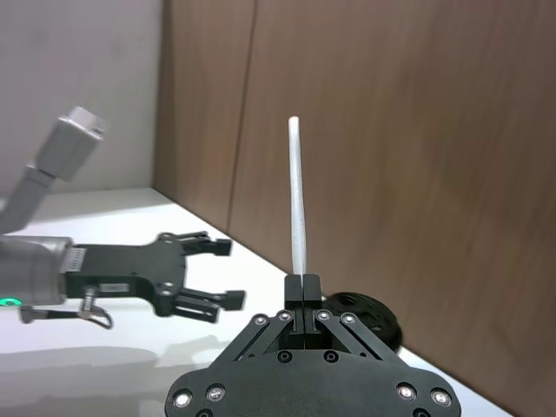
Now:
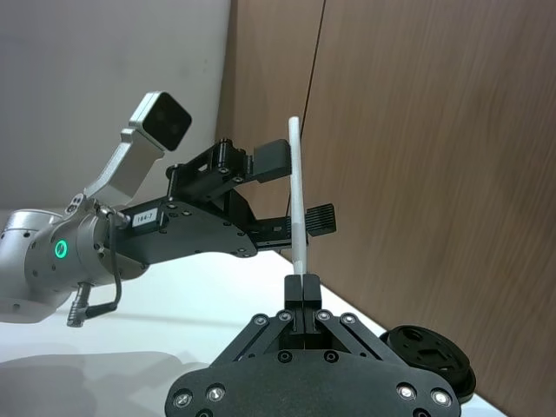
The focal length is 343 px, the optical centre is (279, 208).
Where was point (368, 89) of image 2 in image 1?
[262, 47]
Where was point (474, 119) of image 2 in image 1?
[357, 73]
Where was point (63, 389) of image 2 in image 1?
out of view
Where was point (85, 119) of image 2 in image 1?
out of view
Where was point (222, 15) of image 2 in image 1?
out of view
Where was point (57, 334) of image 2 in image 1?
out of view
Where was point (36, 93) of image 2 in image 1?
out of view
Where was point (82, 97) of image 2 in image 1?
out of view
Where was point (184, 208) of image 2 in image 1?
moved
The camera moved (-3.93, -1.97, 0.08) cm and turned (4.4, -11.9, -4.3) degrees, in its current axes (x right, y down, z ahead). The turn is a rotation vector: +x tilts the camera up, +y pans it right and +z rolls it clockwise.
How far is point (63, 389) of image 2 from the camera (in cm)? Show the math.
Same point in image 1: out of view, so can't triangulate
Estimated depth ≈ 34.3 cm
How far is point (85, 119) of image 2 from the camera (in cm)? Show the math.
Same point in image 1: out of view, so can't triangulate
Estimated depth ≈ 74.2 cm
